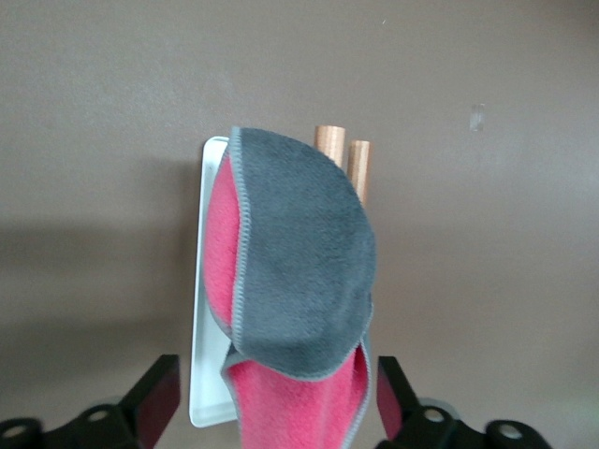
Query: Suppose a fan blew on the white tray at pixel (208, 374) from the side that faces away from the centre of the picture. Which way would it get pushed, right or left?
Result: right
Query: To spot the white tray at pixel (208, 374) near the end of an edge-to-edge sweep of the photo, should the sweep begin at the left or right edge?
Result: right
